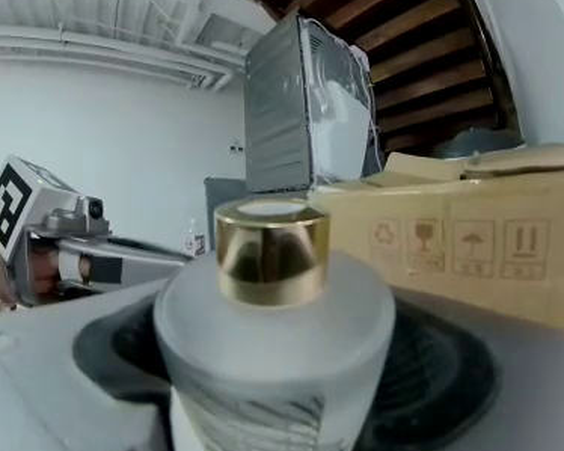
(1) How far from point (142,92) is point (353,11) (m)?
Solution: 2.245 metres
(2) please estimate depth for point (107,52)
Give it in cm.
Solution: 142.0 centimetres
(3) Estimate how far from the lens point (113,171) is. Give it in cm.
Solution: 189.0 centimetres
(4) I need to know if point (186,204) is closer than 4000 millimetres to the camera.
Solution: yes
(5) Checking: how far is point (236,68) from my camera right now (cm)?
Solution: 212.0 centimetres
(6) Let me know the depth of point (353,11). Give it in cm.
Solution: 114.2 centimetres
